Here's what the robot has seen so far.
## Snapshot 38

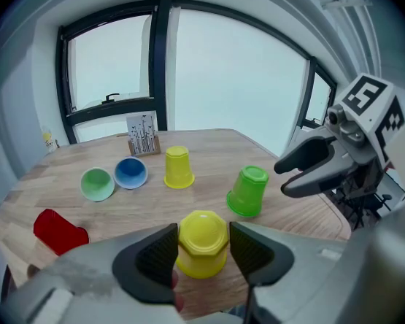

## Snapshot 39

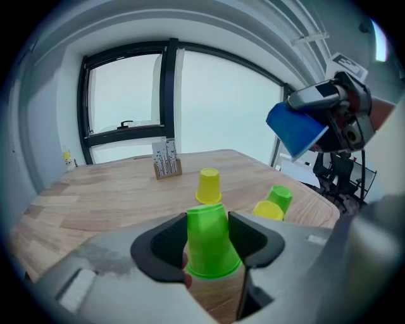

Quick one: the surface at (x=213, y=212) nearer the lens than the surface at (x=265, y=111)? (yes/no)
yes
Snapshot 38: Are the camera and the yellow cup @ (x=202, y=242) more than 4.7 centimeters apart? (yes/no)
yes
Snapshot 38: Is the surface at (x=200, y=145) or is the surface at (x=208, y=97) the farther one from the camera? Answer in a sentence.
The more distant is the surface at (x=208, y=97).
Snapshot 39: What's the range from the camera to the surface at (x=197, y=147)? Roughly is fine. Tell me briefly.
About 104 centimeters.
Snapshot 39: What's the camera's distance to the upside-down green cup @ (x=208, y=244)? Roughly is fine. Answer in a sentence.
I'd say 9 centimeters.
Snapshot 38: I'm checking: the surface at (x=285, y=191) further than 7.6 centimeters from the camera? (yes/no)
yes
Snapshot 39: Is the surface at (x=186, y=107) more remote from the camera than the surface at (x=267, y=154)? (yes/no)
no
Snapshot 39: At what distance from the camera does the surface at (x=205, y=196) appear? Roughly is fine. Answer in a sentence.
The depth is 23 centimeters.
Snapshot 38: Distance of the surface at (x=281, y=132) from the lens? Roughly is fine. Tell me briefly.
Approximately 127 centimeters.
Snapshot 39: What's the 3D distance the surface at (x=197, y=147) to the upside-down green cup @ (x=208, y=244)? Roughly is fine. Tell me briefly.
100 centimeters or so.
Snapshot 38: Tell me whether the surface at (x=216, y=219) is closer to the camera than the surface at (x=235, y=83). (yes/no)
yes
